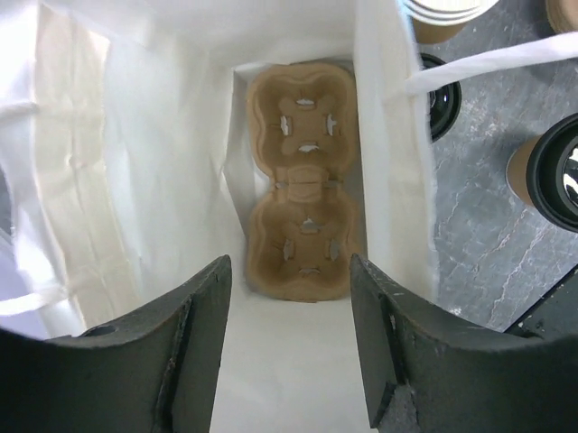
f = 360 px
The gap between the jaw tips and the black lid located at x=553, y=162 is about two hundred ten millimetres.
